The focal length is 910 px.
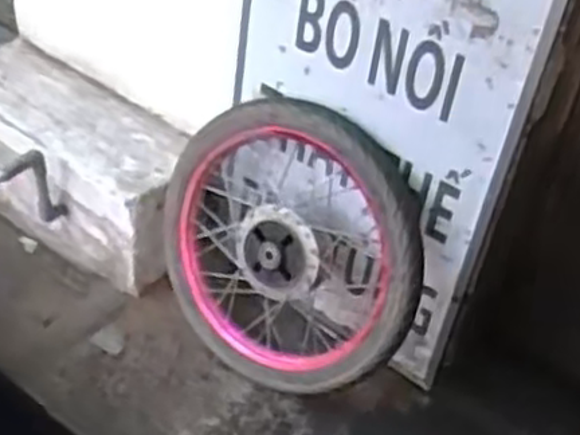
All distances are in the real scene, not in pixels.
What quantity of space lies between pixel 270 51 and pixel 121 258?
1.762 ft

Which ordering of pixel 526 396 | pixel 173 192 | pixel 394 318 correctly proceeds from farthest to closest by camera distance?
pixel 526 396
pixel 173 192
pixel 394 318

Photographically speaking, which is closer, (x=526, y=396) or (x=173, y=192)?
(x=173, y=192)

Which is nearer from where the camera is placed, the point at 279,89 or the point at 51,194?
the point at 279,89

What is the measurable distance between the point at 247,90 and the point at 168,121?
33.7 cm

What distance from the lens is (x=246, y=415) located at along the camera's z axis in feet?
5.53

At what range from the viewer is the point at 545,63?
4.407ft

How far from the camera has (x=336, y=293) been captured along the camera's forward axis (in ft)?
5.48

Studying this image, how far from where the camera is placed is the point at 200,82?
191.4 centimetres

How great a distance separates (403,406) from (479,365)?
0.21 metres

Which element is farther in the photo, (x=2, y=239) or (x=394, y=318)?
(x=2, y=239)

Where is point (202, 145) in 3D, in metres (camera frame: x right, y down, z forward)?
(-0.156, -0.127, 1.623)

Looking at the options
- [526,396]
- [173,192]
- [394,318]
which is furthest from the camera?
[526,396]

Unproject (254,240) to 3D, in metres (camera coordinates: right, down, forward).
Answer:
(-0.064, 0.043, 1.639)

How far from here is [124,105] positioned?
1.91 m

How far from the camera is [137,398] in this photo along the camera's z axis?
169.6 cm

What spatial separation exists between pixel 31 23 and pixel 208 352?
2.981ft

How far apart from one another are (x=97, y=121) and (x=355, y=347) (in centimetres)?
69.5

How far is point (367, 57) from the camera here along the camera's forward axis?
1481 millimetres

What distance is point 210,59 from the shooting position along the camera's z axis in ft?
6.17

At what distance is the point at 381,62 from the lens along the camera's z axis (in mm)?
1460

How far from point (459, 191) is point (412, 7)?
309 mm

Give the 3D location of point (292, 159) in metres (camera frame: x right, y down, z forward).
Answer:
(0.004, -0.104, 1.632)
